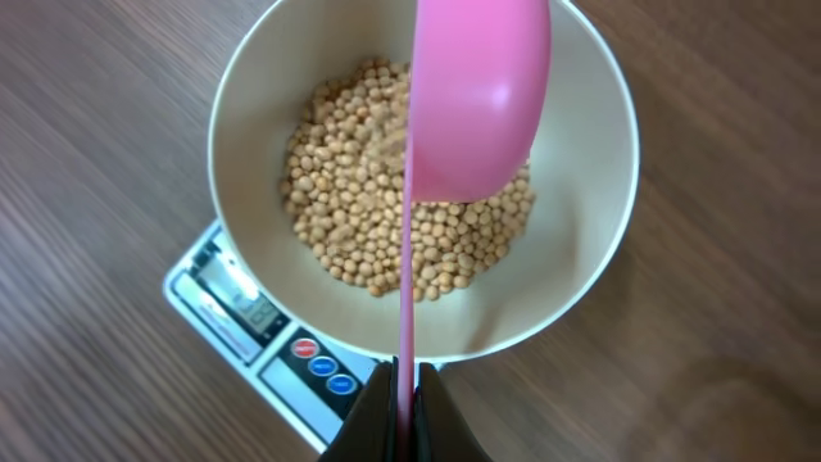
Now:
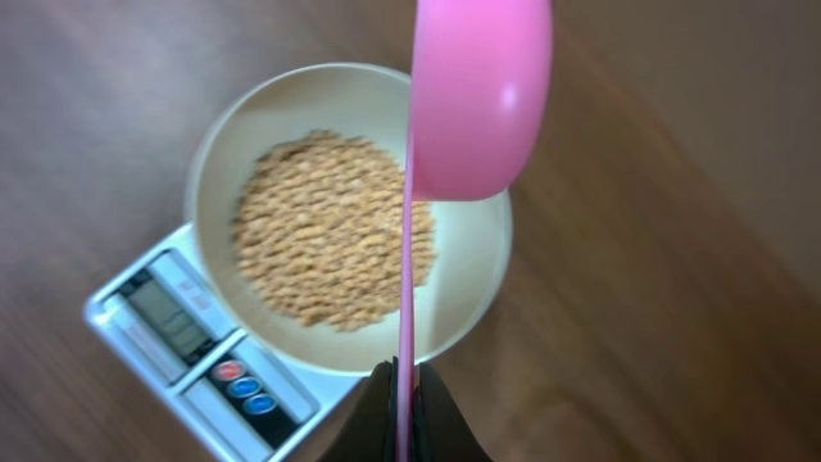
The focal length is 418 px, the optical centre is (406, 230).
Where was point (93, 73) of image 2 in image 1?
[142, 45]
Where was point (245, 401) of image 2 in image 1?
[326, 380]
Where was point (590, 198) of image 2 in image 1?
[763, 96]
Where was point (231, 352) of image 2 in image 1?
[303, 329]
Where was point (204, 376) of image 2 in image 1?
[278, 356]
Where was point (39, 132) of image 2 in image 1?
[103, 115]
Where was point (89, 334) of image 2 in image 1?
[169, 314]
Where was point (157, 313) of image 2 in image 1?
[224, 291]
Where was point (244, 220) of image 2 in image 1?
[291, 179]
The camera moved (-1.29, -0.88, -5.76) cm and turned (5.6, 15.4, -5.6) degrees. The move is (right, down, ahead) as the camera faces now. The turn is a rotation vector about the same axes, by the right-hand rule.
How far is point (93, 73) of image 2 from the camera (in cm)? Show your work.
Same point in image 1: (142, 45)
Lens distortion: small
Corrected for the turn = (142, 45) rotated by (-5.6, -15.4, 5.6) degrees = (-10, 20)
Parallax in x = -10 - 93 = -103 px
Pixels from centre = -10 - 406 = -416 px
Depth = (focal length · move right - pixels from centre · move ahead) / parallax = (418 · (-1.29) - (-416) · (-5.76)) / (-103) = (-539.22 - 2396.16) / (-103) = -2935.38 / (-103) = 28.5 cm
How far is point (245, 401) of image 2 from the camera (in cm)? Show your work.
Same point in image 1: (326, 380)
Lens distortion: small
Corrected for the turn = (326, 380) rotated by (-5.6, -15.4, 5.6) degrees = (174, 431)
Parallax in x = 174 - 245 = -71 px
Pixels from centre = 174 - 406 = -232 px
Depth = (focal length · move right - pixels from centre · move ahead) / parallax = (418 · (-1.29) - (-232) · (-5.76)) / (-71) = (-539.22 - 1336.32) / (-71) = -1875.54 / (-71) = 26.4 cm
